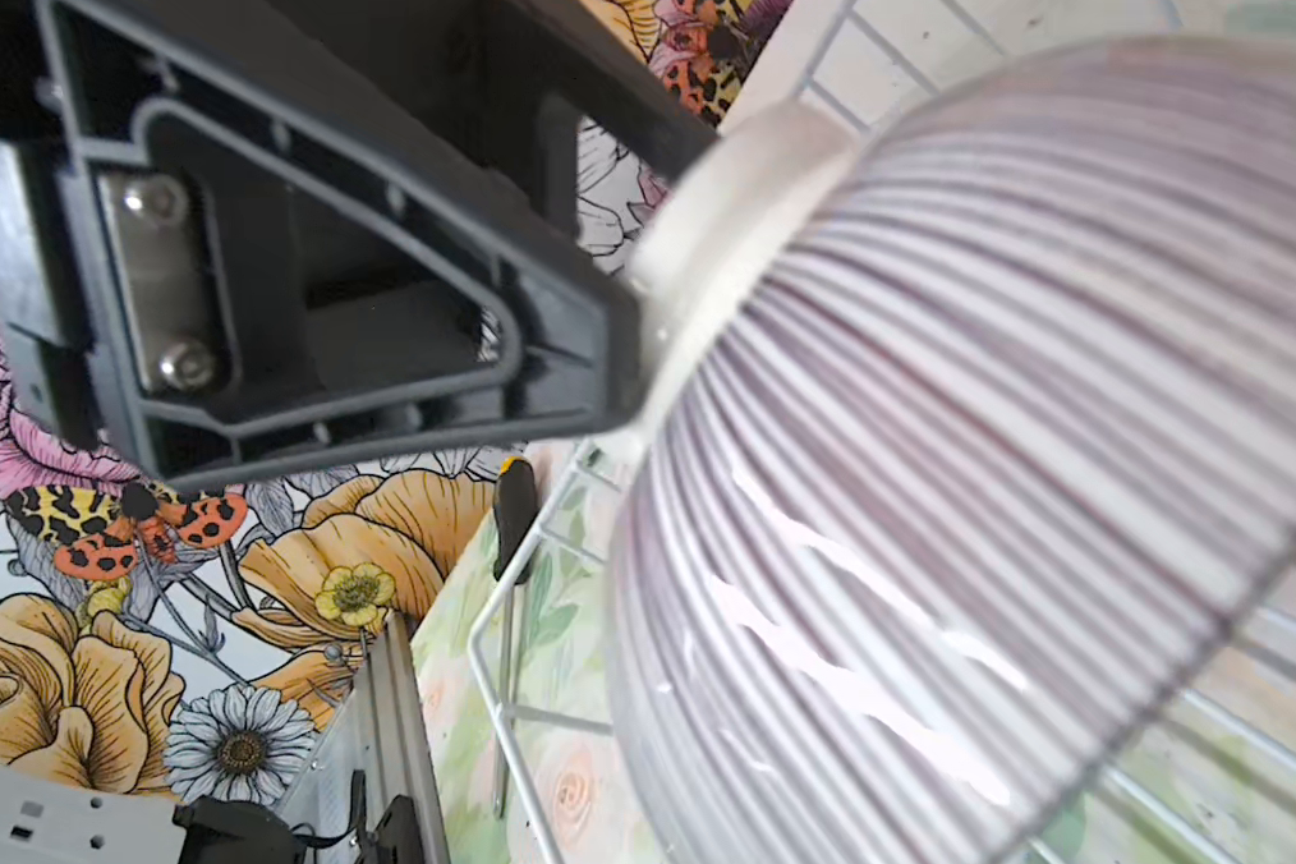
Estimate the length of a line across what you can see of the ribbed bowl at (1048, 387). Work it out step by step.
True span ≈ 4.3 cm
Edges: (769, 268), (1221, 642)
Apparent span = √((1221 − 769)² + (642 − 268)²) = 587 px
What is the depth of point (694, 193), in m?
0.090
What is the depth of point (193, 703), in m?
0.718
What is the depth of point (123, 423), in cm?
12.6
